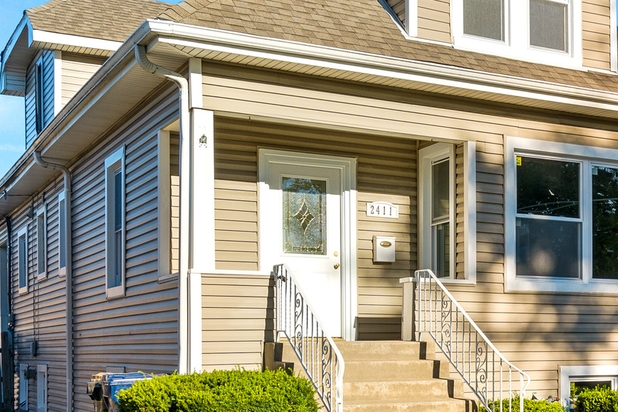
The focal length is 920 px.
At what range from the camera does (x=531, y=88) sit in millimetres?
9936

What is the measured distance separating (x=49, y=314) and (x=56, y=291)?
821 mm

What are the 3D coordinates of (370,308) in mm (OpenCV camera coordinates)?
(696, 1143, 10322)

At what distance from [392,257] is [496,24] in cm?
296

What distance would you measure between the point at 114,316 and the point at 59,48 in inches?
232

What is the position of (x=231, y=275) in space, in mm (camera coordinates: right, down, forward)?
(-721, 646, 8669)

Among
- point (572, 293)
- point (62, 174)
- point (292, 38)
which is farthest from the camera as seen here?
point (62, 174)

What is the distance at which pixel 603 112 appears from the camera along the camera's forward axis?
10.6 m

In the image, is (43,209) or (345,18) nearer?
(345,18)

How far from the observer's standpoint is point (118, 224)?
1147 cm

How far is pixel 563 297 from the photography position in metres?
10.4

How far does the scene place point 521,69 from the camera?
10307 millimetres

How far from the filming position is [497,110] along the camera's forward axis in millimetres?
10138

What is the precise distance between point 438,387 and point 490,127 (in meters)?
3.05

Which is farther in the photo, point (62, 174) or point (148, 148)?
point (62, 174)

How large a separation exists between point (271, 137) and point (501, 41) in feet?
9.76

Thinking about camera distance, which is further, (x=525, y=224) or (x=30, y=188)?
(x=30, y=188)

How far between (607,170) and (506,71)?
1.88 metres

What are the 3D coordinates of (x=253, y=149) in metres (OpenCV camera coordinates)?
(-0.58, -0.60, 9.73)

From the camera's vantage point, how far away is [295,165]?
9.99 m

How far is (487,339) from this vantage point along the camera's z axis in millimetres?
9076

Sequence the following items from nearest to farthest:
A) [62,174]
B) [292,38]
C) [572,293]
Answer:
1. [292,38]
2. [572,293]
3. [62,174]

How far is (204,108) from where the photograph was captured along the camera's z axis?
337 inches
